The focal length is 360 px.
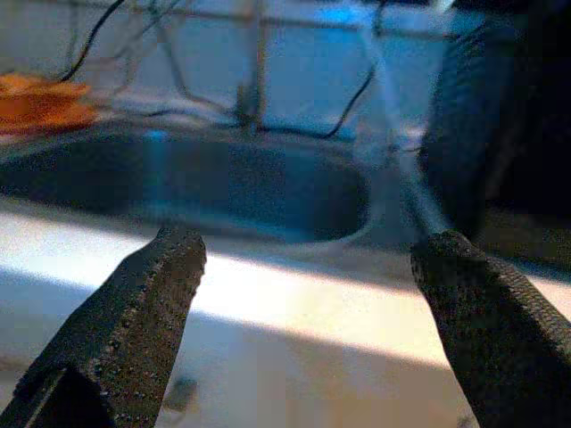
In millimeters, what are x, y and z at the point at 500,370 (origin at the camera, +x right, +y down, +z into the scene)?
(43, 32, 70)

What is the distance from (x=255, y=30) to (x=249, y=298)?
53.5 cm

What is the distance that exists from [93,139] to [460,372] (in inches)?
24.65

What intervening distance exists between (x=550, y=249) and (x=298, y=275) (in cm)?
20.4

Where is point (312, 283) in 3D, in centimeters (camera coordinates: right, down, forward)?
(2.1, 5.1, 24.9)

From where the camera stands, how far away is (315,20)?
59.2 cm

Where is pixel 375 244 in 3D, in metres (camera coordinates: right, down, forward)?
(0.080, 0.031, 0.312)

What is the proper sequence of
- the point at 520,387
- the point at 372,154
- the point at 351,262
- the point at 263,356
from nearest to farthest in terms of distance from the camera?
1. the point at 520,387
2. the point at 263,356
3. the point at 351,262
4. the point at 372,154

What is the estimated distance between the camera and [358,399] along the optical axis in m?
0.213

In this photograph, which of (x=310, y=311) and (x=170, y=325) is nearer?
(x=170, y=325)

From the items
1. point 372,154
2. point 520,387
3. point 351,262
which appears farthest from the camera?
point 372,154

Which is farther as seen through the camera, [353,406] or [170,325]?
[353,406]

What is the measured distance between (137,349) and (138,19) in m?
0.730

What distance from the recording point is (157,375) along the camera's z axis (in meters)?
0.072

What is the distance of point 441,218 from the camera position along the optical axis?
37.9 cm

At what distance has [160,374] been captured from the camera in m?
0.073

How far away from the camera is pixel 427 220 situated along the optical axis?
1.213ft

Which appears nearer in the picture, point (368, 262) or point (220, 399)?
point (220, 399)

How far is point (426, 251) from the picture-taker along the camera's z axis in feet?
0.316

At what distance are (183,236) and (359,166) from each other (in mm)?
492

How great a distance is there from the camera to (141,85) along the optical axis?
716 millimetres

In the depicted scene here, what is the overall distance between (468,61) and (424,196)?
15.6 centimetres

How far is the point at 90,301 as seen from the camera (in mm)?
65
